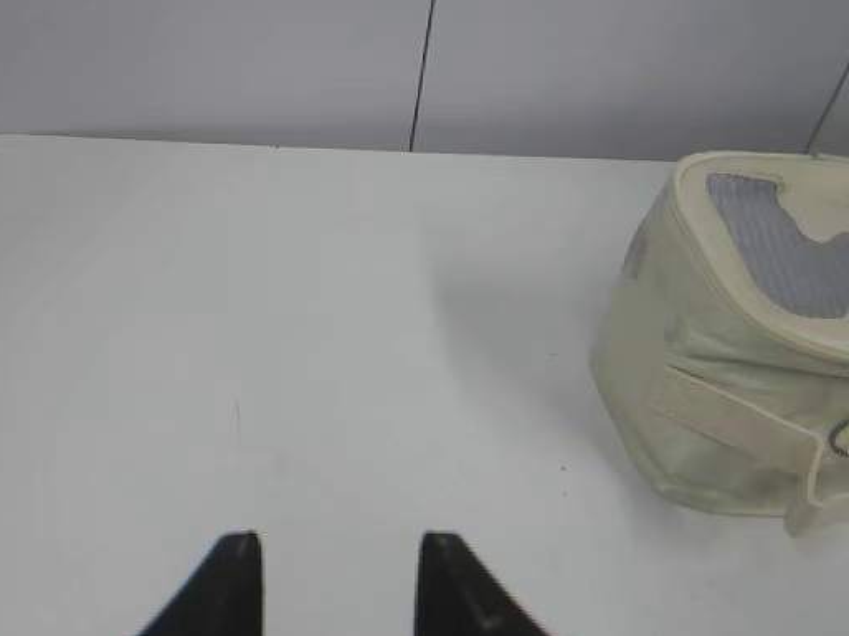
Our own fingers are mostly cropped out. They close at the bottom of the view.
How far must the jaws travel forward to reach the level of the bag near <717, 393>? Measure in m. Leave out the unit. 0.264
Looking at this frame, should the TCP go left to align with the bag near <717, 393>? nope
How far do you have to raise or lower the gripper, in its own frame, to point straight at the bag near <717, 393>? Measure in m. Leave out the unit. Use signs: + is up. -0.077
